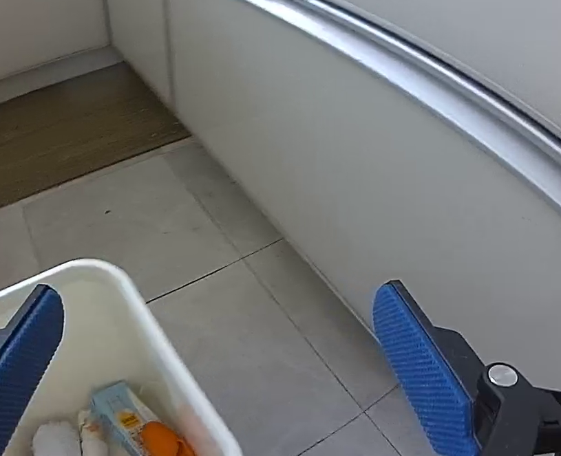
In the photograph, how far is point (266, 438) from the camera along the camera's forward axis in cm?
48.3

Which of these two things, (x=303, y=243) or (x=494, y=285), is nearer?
(x=494, y=285)

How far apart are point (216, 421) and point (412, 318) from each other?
0.189 m

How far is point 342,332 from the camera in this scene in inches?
23.10

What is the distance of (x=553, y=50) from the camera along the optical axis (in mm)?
194

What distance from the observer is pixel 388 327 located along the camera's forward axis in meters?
0.108

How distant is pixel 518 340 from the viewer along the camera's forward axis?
29.9cm

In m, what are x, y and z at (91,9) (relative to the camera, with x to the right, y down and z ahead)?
(-0.441, -0.517, 0.837)

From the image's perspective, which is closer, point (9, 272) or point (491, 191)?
point (491, 191)

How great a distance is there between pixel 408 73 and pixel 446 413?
27.4cm

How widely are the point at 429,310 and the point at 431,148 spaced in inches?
6.28

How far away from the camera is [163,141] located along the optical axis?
81.9 centimetres

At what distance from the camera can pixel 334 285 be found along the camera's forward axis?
52.2cm

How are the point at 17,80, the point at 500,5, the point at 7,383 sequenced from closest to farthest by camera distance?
the point at 7,383 → the point at 500,5 → the point at 17,80

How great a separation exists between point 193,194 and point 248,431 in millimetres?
416

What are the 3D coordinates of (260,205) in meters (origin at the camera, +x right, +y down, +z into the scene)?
(-0.029, -0.032, 0.609)

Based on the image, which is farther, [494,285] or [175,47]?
[175,47]

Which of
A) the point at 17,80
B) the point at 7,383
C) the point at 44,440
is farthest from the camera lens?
the point at 17,80

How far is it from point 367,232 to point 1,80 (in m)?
0.924

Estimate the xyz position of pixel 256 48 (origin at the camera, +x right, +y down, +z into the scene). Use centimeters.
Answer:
(-2.3, -20.0, 44.4)

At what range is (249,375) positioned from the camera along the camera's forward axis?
0.535 m

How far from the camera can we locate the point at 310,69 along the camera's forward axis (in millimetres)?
384

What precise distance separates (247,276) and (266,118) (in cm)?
25.1
